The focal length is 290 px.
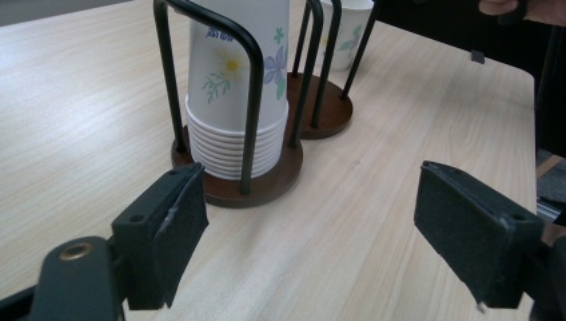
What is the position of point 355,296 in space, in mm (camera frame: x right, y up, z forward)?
(44, -83, 177)

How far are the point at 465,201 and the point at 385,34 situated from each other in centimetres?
50.5

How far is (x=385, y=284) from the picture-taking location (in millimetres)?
185

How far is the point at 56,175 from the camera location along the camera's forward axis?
211 millimetres

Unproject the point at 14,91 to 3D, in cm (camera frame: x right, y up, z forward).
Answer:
(-25.3, 6.5, 27.0)

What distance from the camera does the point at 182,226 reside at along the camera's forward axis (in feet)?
0.260

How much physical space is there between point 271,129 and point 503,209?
0.464 ft

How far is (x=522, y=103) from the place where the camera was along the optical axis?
1.264ft

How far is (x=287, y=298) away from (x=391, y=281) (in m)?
0.070

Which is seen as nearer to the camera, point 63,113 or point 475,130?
point 63,113

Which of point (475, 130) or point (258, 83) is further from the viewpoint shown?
point (475, 130)

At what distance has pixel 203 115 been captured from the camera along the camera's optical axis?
0.180 metres

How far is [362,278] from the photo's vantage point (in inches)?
7.31

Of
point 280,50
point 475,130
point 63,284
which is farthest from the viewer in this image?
point 475,130

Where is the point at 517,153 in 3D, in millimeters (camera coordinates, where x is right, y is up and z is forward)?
(248, 8, 304)

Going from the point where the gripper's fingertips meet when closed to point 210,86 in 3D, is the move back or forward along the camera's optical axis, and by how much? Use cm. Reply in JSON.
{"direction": "forward", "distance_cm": 5.2}

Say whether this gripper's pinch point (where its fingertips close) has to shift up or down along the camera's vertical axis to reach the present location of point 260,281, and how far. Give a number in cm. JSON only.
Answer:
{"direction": "down", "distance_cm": 6.6}

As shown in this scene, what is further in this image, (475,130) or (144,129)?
(475,130)

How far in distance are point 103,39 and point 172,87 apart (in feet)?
0.861

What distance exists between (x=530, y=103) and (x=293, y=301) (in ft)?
1.395

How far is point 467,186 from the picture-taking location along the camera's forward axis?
0.079 metres

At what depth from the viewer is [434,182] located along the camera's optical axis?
3.50 inches

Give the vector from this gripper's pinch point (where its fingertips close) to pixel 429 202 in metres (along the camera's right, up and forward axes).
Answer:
(0.037, -0.006, -0.022)

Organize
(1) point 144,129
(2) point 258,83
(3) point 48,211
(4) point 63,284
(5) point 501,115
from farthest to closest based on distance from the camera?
(5) point 501,115 > (1) point 144,129 > (3) point 48,211 > (2) point 258,83 > (4) point 63,284

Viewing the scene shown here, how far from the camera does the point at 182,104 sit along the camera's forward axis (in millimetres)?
288

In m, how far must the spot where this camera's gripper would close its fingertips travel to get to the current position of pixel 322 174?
0.135

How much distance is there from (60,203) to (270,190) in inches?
5.65
